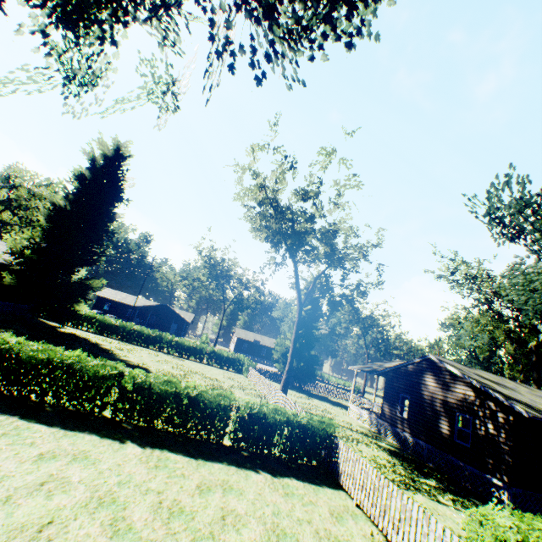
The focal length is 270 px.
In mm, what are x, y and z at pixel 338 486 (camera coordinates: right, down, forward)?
(2475, 7922, 9961)

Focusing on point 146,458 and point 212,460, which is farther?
point 212,460

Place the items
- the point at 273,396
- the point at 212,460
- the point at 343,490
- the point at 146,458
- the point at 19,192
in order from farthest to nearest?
1. the point at 19,192
2. the point at 273,396
3. the point at 343,490
4. the point at 212,460
5. the point at 146,458

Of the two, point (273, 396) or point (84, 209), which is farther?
point (84, 209)

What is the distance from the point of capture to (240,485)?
8.04 meters

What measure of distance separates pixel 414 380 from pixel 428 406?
84.9 inches

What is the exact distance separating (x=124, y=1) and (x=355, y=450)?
22576mm

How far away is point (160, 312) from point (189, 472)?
176ft

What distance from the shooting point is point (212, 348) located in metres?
34.6

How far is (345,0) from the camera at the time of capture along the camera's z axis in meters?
6.40

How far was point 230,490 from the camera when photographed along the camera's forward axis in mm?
7617

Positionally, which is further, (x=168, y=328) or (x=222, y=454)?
(x=168, y=328)

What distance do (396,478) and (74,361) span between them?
14.8 metres

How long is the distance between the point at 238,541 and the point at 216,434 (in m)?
4.61

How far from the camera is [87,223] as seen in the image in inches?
1040

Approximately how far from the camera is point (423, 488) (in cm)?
1245

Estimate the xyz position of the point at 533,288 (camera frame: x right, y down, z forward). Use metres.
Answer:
(17.84, 1.18, 18.39)

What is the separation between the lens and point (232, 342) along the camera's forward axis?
7444 centimetres

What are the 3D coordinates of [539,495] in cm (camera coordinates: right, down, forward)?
(1281, 1075, 1295)

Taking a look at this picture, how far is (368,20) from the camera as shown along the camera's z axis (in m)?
8.59

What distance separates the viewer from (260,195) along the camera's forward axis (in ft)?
81.3

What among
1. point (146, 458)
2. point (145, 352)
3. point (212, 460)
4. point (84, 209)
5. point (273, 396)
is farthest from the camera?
point (145, 352)

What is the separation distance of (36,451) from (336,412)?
83.1ft
